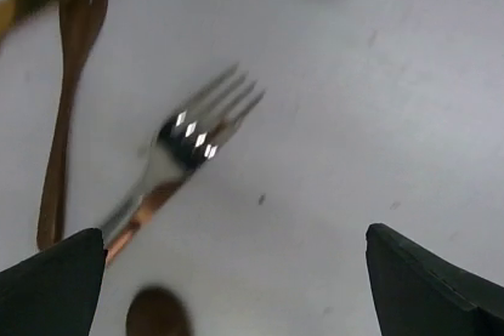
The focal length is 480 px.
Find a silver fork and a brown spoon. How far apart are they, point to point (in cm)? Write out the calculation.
Silver fork: at (204, 123), depth ≈ 23.7 cm
Brown spoon: at (158, 329), depth ≈ 24.6 cm
Difference in the image plane ≈ 10.8 cm
Depth difference = 24.6 − 23.7 = 0.9 cm
Straight-line distance = √(difference in the image plane² + depth difference²) = √(10.8² + 0.9²) = 10.8 cm
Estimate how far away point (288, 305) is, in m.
0.25
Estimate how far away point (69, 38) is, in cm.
23.7
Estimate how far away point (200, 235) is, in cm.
24.6
